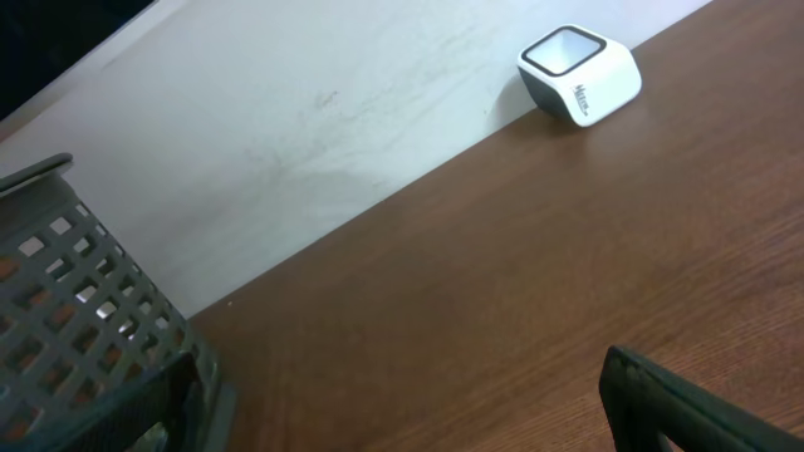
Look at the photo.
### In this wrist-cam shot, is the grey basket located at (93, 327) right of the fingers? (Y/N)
N

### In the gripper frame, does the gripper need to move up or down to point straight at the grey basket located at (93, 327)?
down

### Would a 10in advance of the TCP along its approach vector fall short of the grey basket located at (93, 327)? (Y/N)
N

